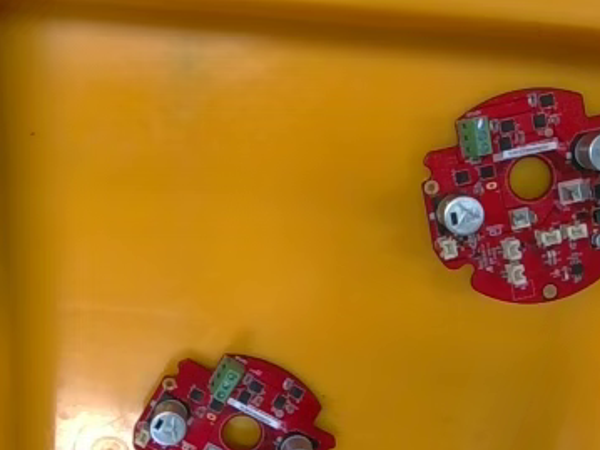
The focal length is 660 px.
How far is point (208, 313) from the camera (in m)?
0.30
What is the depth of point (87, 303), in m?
0.30
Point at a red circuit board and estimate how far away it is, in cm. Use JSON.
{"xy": [572, 238], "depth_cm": 27.9}
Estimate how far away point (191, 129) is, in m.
0.28
